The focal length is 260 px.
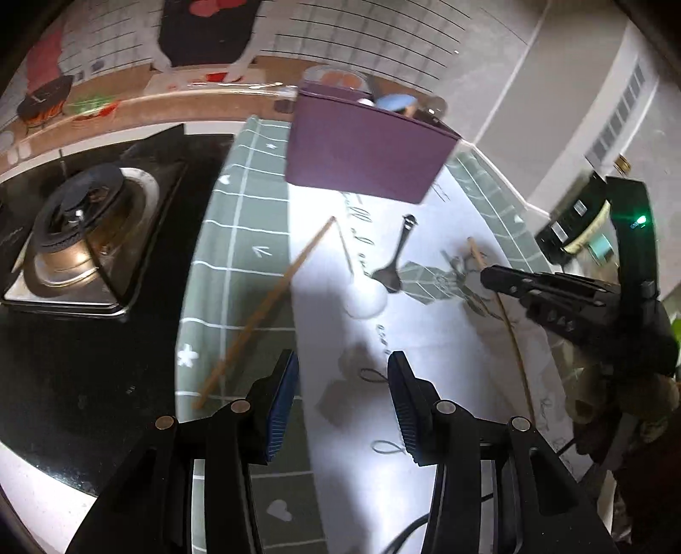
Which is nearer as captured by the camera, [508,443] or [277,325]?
[508,443]

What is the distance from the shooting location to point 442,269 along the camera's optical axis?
0.860ft

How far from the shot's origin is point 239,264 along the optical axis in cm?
19.4

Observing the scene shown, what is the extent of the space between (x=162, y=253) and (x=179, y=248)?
1.6 cm

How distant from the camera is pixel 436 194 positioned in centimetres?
35.9

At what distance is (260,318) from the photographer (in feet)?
0.574

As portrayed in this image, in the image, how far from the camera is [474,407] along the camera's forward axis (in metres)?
0.181

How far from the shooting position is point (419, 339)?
0.203 meters

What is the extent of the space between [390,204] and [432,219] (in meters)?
0.059

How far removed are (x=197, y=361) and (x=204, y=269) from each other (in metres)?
0.072

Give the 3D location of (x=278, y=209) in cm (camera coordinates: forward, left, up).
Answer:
(24.3, 6.2, 7.7)

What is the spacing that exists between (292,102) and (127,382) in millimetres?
429

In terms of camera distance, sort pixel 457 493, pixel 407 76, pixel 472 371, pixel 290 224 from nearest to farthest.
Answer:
pixel 457 493 < pixel 472 371 < pixel 290 224 < pixel 407 76

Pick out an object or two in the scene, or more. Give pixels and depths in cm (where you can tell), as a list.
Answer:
- dark box (574, 222)
- gas stove (81, 239)
- dark metal spoon (393, 260): 24.8 cm
- purple utensil holder (365, 149): 24.6 cm
- white spoon (363, 294): 21.4 cm
- wooden chopstick (515, 346): 23.1 cm

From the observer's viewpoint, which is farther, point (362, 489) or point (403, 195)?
point (403, 195)

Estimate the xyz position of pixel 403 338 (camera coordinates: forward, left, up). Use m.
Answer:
(0.200, -0.049, -0.039)

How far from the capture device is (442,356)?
0.201m

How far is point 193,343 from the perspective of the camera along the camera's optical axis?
0.143 meters
